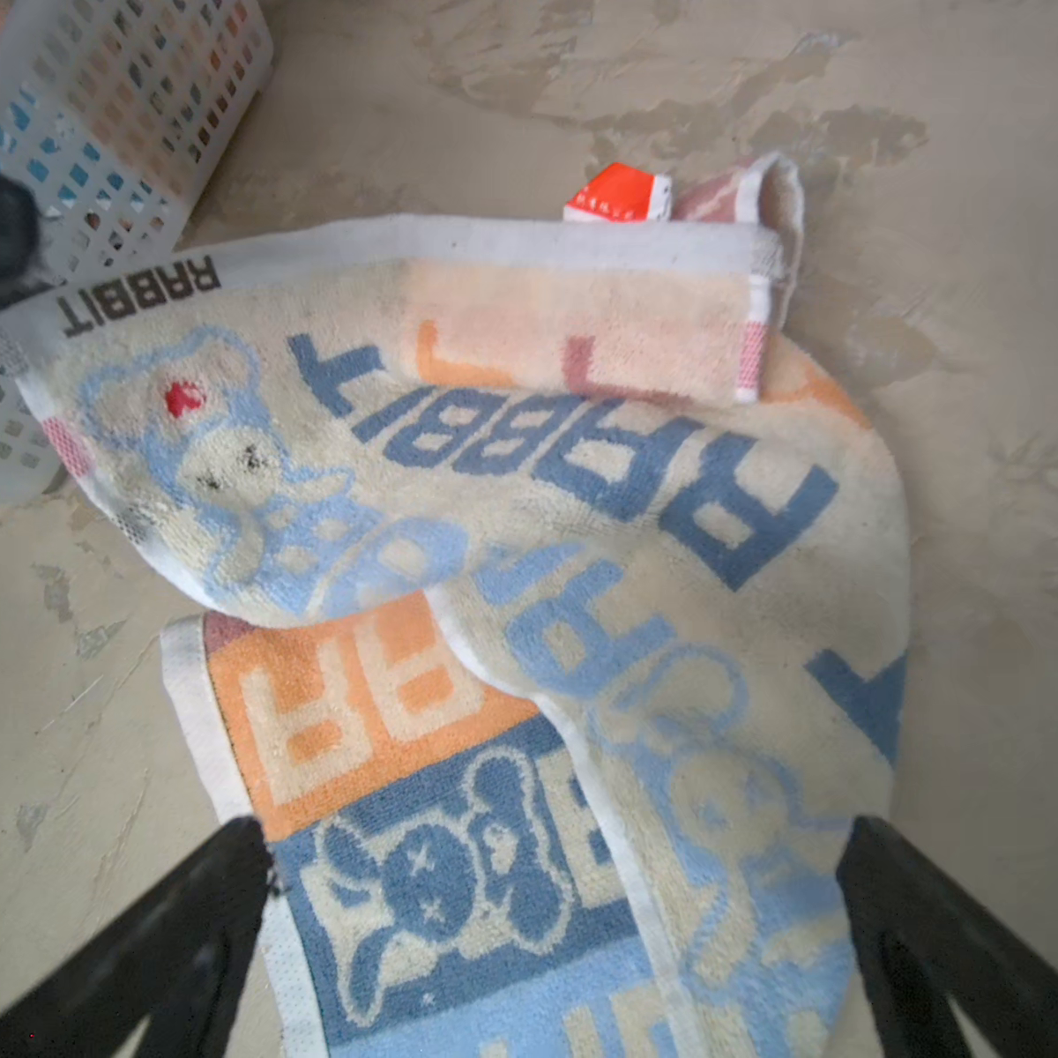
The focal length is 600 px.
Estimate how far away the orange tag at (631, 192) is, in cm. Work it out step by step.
Real span ≈ 3.1 cm
Edge pixels: (578, 192), (670, 192)
Span in pixels = 670 − 578 = 92 px
Distance = focal length × real span ÷ span in pixels = 600 × 3.1 ÷ 92 = 20.2 cm
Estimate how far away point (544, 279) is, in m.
0.187
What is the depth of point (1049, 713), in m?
0.155
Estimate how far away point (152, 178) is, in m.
0.292
